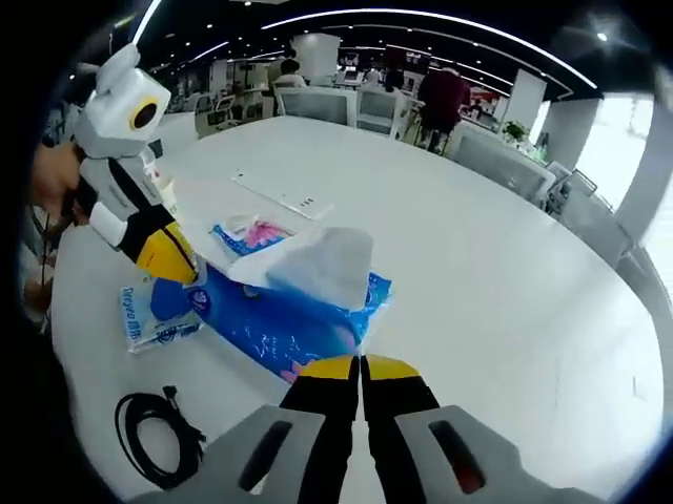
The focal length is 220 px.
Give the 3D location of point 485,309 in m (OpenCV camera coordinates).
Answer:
(0.189, 0.076, 0.275)

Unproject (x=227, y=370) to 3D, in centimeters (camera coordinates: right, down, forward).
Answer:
(-12.7, 11.5, 17.7)

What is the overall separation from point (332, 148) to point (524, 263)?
603 mm

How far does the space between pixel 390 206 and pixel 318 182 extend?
163 millimetres

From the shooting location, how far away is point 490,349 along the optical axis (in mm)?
230

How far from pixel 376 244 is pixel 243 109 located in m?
4.618

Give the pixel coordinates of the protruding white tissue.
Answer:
(321,264)

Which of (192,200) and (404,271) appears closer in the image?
(404,271)

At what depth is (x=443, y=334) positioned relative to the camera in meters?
0.242

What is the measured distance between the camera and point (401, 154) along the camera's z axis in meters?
0.676

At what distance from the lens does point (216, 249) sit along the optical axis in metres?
0.277

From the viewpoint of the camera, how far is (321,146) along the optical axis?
0.633 m

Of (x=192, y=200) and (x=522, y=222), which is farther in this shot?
(x=522, y=222)

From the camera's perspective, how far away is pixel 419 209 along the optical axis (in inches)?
16.93

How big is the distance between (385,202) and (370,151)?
1.039 feet

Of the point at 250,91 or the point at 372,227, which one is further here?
the point at 250,91

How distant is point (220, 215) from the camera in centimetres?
33.9

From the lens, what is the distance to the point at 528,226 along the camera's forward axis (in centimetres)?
49.7
